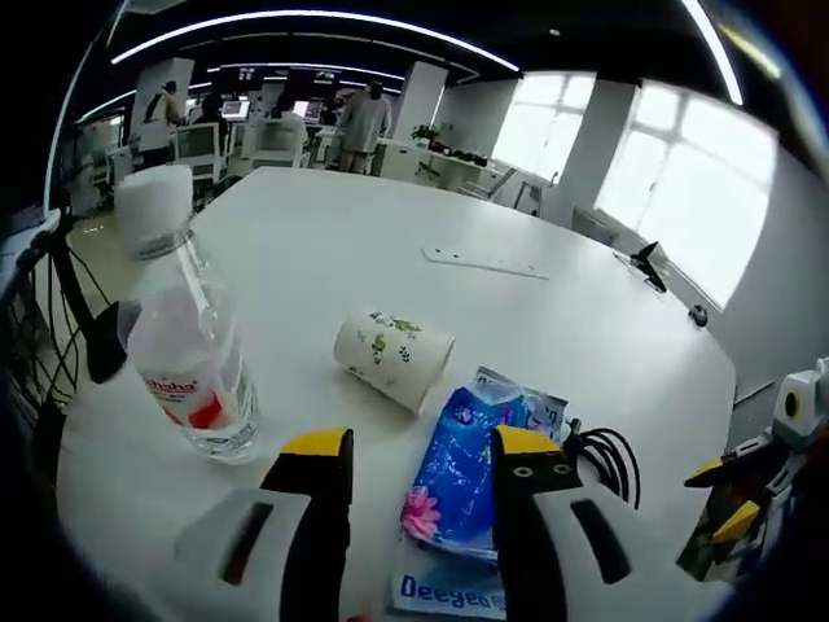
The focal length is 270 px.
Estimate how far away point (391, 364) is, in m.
0.19
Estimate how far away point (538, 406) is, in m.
0.23
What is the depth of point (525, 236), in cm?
76.9
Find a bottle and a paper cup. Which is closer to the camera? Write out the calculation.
Bottle: at (202, 372), depth ≈ 7.8 cm
Paper cup: at (386, 350), depth ≈ 19.3 cm
Depths: 7.8 < 19.3
Answer: bottle
